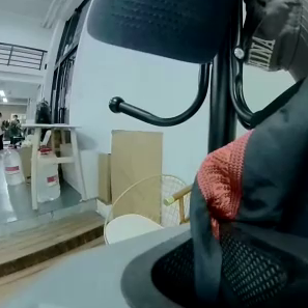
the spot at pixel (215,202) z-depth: 9 cm
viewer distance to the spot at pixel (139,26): 9 cm
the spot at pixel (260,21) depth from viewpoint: 10 cm
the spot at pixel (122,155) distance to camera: 143 cm
